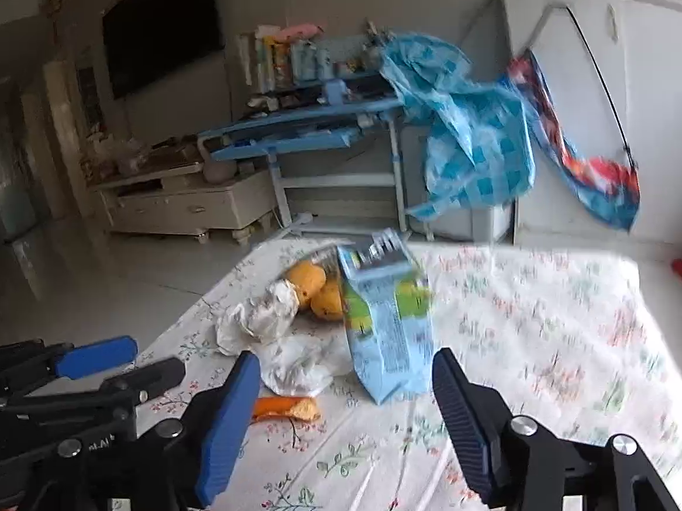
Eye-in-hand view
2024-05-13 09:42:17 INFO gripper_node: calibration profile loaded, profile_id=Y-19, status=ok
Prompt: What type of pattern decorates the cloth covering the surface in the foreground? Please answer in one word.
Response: Floral

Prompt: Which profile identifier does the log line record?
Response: Profile identifier Y-19

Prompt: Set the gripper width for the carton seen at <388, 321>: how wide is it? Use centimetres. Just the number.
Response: 6.0

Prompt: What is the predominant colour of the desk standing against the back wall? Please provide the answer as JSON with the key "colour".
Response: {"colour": "blue"}

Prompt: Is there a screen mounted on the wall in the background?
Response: Yes, a dark screen is mounted on the wall.

